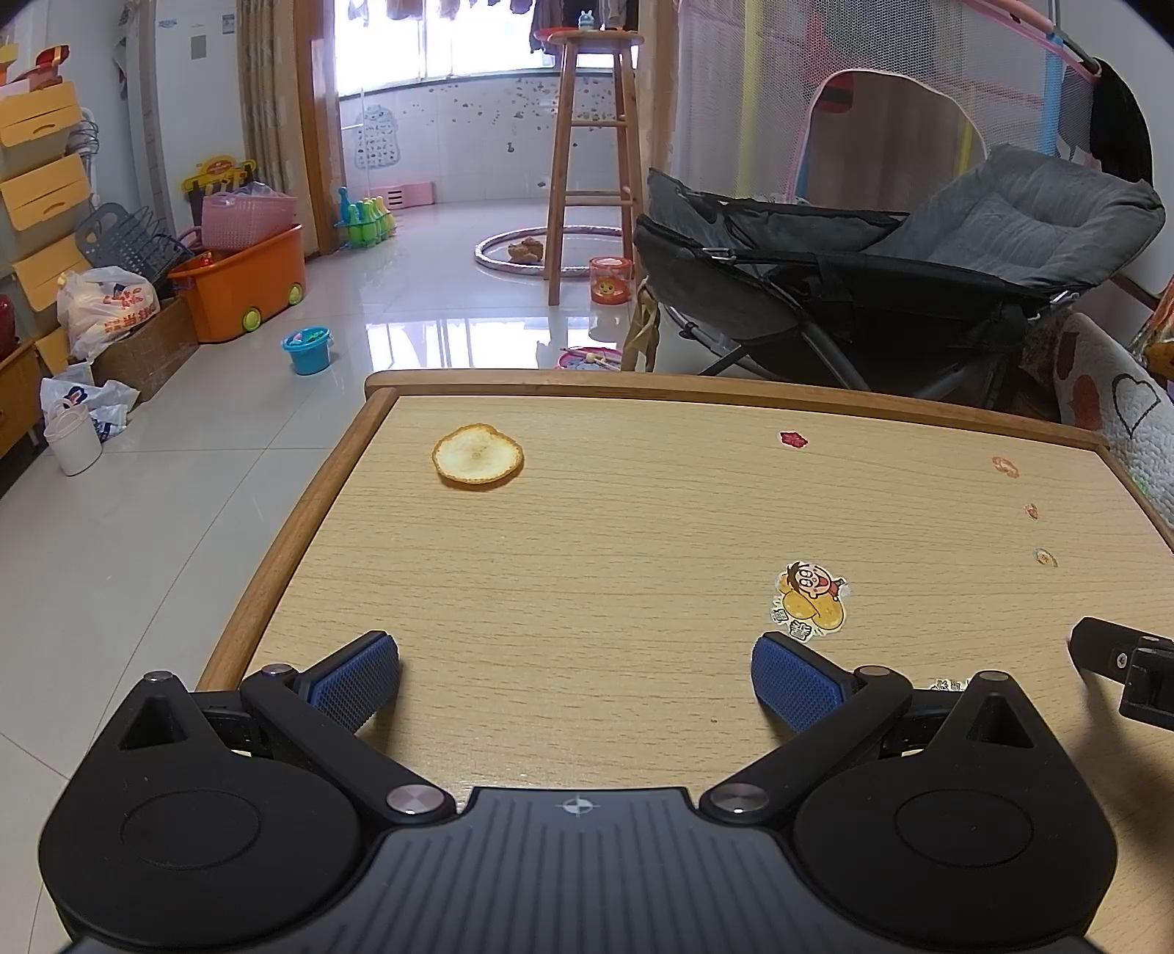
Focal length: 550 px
Input: camera to the grey folding chair distance pls
A rough figure will do. Say it as you would aloud.
Output: fifty-one centimetres
Input: The round orange peel: how wide? A rough figure will do. Say it as you would aloud.
Output: four centimetres
Input: Identify the one closer to the camera: the wooden stool or the wooden table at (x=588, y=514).
Output: the wooden table
